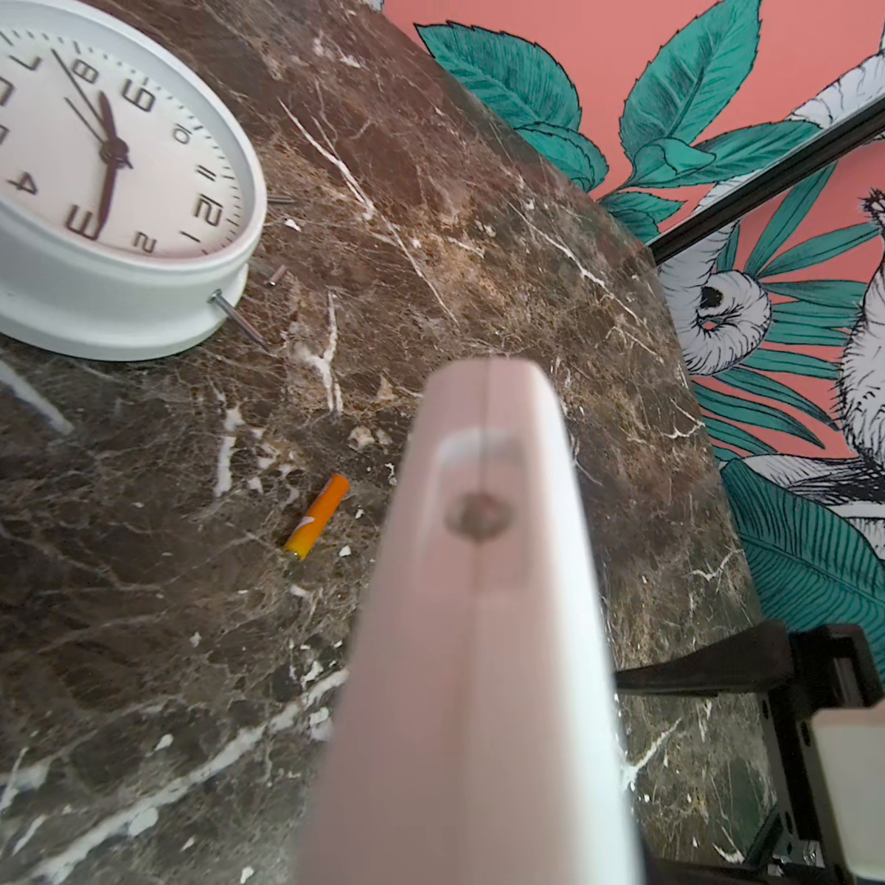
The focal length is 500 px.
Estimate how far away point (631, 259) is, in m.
0.733
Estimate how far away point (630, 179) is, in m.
0.741
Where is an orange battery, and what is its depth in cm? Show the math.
Position in the image: (307, 532)
Edges: (294, 552), (343, 476)
Size in the image = sqrt((343 - 294)**2 + (552 - 476)**2) = 90 px
Actual size ~ 4.1 cm
Depth = focal length * actual size / size in the image = 500 * 4.1 / 90 = 22.8 cm
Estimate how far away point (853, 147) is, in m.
0.721
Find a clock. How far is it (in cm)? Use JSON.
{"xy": [71, 204], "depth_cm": 16.3}
